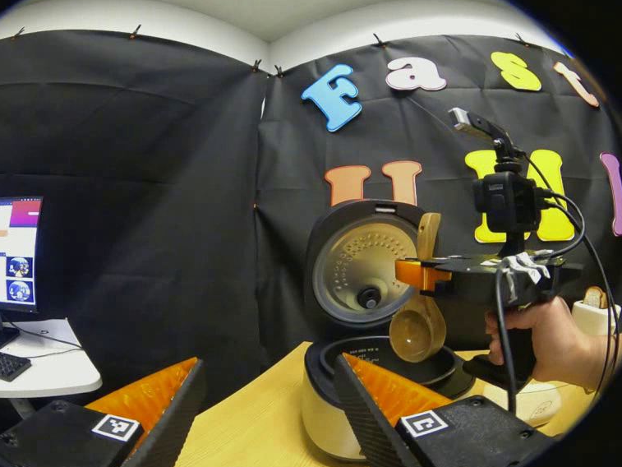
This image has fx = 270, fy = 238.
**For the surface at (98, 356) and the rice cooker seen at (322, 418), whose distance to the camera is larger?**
the surface at (98, 356)

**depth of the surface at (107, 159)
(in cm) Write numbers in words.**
fifty-seven centimetres

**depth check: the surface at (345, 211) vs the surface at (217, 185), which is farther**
the surface at (217, 185)

